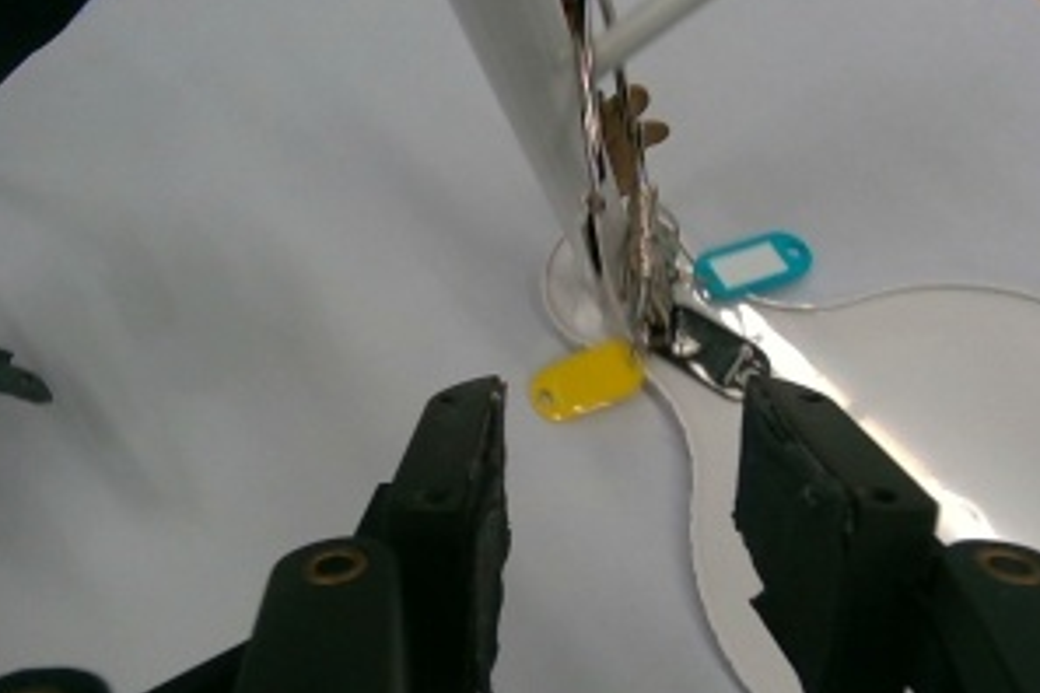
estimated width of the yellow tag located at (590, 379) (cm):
2.1
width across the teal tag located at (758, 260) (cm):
2.2
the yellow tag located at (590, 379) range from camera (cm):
28.7
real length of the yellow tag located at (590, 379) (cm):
4.4
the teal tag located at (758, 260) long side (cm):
4.3
